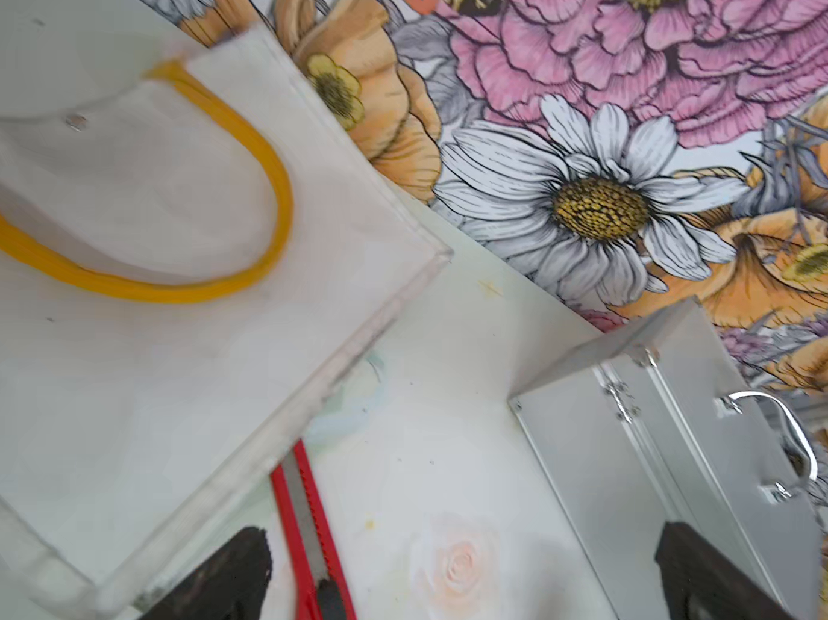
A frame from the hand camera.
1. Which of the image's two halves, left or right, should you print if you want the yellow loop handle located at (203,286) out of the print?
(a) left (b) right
b
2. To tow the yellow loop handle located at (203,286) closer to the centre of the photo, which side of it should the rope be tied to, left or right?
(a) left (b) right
b
